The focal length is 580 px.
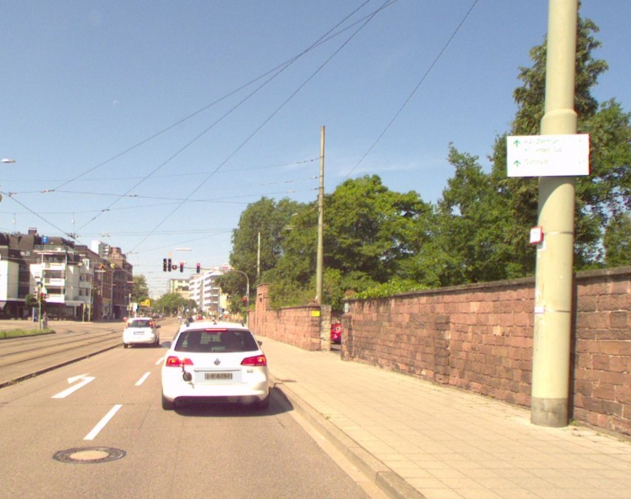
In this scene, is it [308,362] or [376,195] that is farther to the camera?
[376,195]

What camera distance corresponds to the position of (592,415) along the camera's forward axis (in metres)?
7.85

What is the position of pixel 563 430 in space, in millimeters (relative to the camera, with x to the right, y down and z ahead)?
(2893, 2203, 7621)

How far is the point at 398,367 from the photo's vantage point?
48.9 feet

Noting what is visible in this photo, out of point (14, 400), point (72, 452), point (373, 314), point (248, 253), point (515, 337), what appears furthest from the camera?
point (248, 253)

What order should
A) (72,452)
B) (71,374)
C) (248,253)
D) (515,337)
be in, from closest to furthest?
(72,452) < (515,337) < (71,374) < (248,253)

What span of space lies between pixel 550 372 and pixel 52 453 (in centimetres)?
676

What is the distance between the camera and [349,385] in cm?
1182

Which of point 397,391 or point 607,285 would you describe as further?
point 397,391

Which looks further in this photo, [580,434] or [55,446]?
[580,434]

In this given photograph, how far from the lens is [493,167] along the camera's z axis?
872 centimetres

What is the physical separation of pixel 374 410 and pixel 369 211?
1681 inches

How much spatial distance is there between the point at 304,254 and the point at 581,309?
45.9m

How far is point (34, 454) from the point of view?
5.77 meters

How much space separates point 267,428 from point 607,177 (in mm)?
39968

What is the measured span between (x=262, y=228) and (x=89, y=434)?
52790mm

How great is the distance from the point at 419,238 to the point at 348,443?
1815 inches

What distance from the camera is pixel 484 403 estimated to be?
9729 mm

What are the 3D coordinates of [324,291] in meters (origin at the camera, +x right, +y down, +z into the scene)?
(0.21, 2.34, 32.80)

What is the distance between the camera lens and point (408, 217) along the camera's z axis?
183 ft

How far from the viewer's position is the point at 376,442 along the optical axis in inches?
255

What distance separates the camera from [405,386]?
11835 mm

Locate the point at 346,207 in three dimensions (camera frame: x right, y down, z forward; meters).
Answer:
(1.93, -3.23, 48.76)
